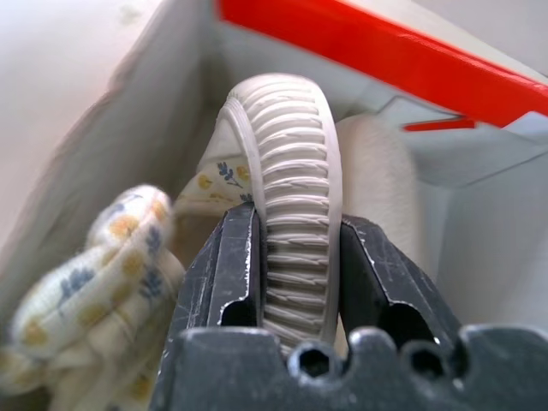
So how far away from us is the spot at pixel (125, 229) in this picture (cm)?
About 7 cm
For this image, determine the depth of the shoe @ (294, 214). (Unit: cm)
About 8 cm
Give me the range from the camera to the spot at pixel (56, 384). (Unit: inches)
About 3 in
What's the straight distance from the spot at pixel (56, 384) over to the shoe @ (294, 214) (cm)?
About 6 cm
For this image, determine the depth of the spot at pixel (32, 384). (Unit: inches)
About 3 in
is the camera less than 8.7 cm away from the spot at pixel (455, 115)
No
